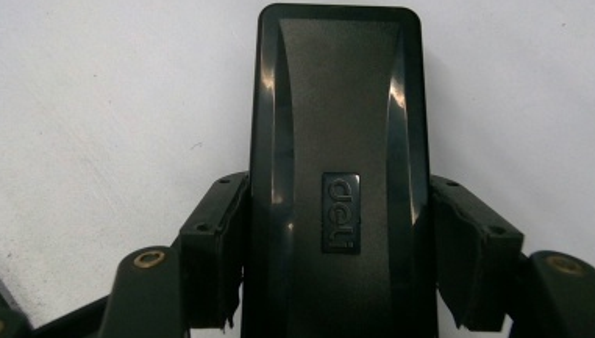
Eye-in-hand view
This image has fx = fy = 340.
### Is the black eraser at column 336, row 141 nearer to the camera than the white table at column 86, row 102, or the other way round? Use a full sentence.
Looking at the white table at column 86, row 102 and the black eraser at column 336, row 141, the camera sits closer to the black eraser.

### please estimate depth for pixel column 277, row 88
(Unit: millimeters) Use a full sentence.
The distance between the lens and pixel column 277, row 88 is 83 mm.

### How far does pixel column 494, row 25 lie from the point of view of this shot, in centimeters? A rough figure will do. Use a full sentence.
Relative to the camera, pixel column 494, row 25 sits at a depth of 13 cm.

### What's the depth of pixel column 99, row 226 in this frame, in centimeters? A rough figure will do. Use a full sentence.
In camera coordinates, pixel column 99, row 226 has a depth of 12 cm.

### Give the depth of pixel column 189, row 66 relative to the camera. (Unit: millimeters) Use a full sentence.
In camera coordinates, pixel column 189, row 66 has a depth of 130 mm.

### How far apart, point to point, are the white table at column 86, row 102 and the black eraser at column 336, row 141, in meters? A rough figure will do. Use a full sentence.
The direct distance between the white table at column 86, row 102 and the black eraser at column 336, row 141 works out to 0.10 m.

